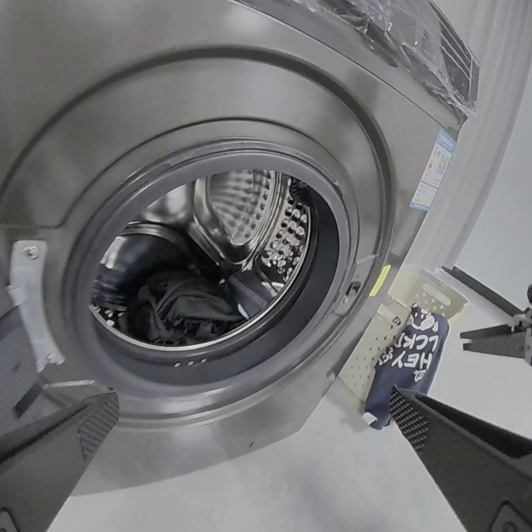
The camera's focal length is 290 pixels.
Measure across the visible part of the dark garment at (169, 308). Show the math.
Real size ≈ 19.0 cm
Edge pixels: (127, 308), (237, 308)
Size in the image = 237 - 127 = 110 px
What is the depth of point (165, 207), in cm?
50.7
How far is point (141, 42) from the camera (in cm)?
14.4
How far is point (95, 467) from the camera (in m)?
0.339
